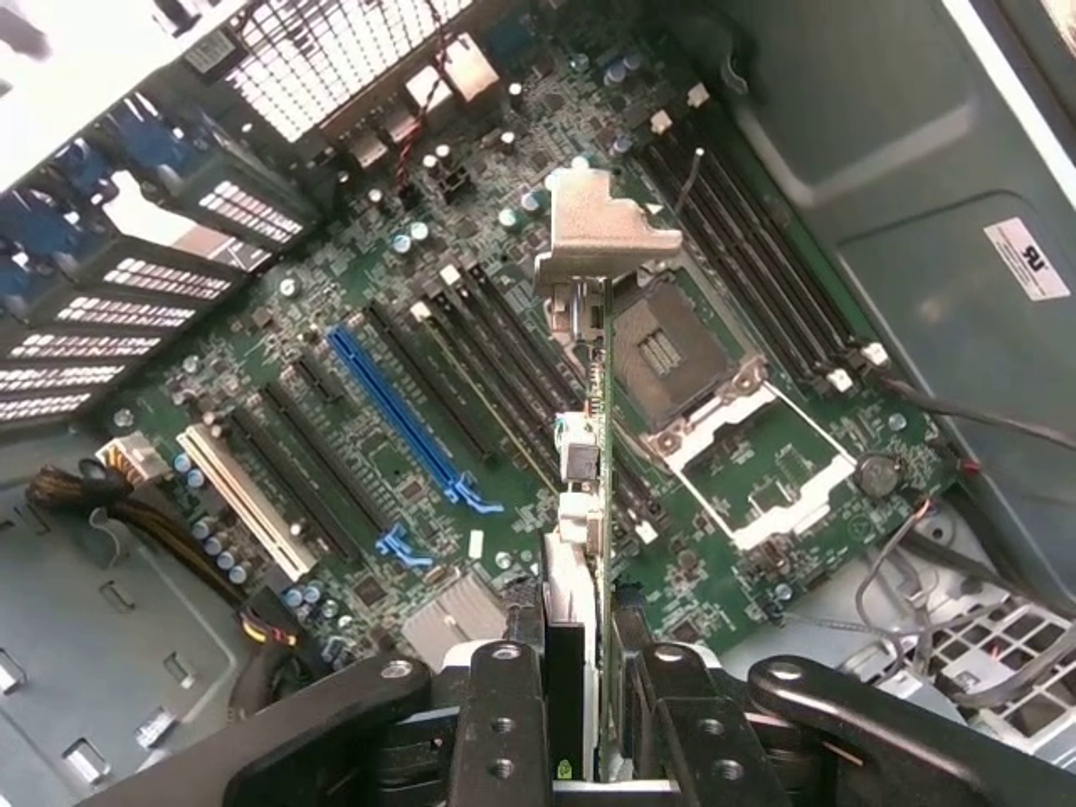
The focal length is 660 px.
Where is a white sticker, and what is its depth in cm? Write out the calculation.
Location: (1026, 256)
Edges: (1001, 223), (1052, 298)
Size in the image = √((1052 - 1001)² + (298 - 223)²) = 91 px
Physical size ≈ 3.0 cm
Depth = focal length · physical size / size in the image = 660 · 3.0 / 91 = 21.8 cm
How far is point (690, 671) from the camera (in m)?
0.107
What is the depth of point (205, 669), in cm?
27.6
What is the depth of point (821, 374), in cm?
31.1
